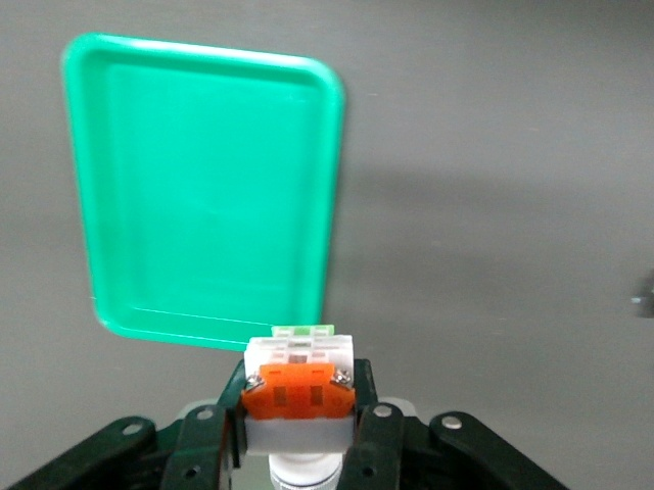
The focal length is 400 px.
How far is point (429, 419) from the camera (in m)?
0.546
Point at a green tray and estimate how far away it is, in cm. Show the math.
Position in the image: (205, 145)
Edge pixels: (175, 342), (207, 47)
Apparent size = sqrt((207 - 175)^2 + (342 - 47)^2) = 297 px
Actual size ≈ 33.1 cm
Depth = focal length * actual size / apparent size = 400 * 33.1 / 297 = 44.6 cm
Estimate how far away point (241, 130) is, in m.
0.411
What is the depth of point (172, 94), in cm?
40.0
